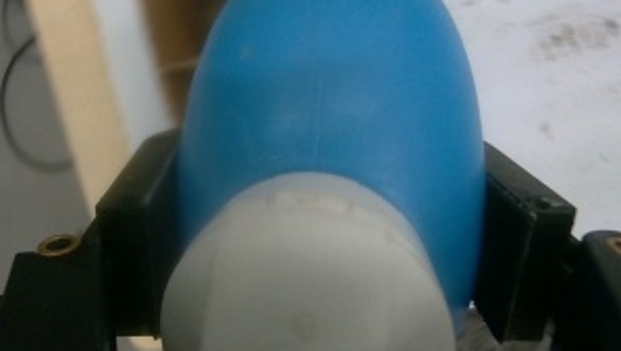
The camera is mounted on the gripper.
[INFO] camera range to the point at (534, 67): 429 mm
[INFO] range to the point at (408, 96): 74 mm
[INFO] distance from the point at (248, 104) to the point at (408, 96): 26 mm
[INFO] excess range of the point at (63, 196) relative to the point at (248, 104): 1134 mm
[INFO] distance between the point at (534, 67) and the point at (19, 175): 1292 mm
